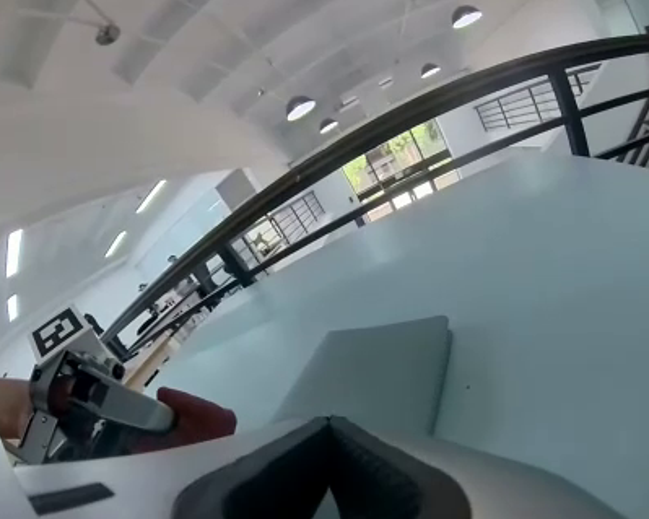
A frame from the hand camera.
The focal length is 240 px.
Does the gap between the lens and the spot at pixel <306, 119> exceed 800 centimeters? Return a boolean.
False

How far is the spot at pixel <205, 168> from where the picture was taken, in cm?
383.6

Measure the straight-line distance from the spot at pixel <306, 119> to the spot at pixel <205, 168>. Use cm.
313.0

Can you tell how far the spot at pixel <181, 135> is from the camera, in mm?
3425

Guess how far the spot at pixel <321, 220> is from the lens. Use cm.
670.6

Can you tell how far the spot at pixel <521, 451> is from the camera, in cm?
8.8

